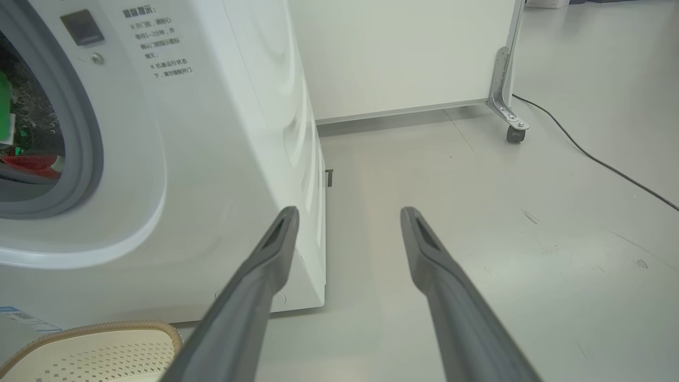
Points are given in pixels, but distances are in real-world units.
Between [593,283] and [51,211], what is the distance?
0.73 metres

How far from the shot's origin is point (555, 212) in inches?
19.73

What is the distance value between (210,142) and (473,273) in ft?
1.44

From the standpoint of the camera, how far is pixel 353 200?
2.040 ft

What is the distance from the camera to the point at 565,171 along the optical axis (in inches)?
22.91

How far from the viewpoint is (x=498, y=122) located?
2.558ft

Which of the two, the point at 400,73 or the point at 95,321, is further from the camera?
the point at 400,73

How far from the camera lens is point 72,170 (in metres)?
0.23

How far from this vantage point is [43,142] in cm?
29.0

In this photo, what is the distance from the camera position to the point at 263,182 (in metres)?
0.24

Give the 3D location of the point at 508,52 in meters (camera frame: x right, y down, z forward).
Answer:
(0.461, -0.425, 0.675)

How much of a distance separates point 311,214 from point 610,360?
45.2 cm

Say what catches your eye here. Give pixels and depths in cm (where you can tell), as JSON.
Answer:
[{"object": "black cable", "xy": [626, 177]}, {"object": "caster", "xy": [514, 132], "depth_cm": 67.1}, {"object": "white washing machine", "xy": [212, 159], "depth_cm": 22.0}]

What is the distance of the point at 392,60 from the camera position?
0.68 metres

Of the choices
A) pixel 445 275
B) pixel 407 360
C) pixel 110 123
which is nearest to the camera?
pixel 445 275

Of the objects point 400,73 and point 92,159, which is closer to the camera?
point 92,159

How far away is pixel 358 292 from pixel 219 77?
1.226ft

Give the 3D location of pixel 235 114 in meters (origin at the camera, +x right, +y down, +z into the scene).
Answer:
(-0.077, -0.074, 0.196)
